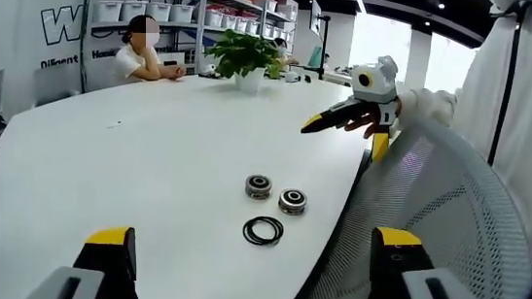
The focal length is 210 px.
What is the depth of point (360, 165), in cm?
45.9
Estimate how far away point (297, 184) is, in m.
0.36
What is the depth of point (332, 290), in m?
0.18
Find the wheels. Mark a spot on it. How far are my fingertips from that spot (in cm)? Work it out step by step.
Where the fingertips would meet: pixel (267, 233), depth: about 11.6 cm
Wheels: pixel (259, 186), depth: about 31.3 cm
Forward = object depth - fingertip depth = 31.3 - 11.6 = 19.7 cm
Right of the fingertips: about -0.7 cm
Down from the fingertips: about 1.8 cm
Total distance = sqrt(forward^2 + right^2 + down^2) = sqrt(19.7^2 + (-0.7)^2 + 1.8^2) = 19.8 cm
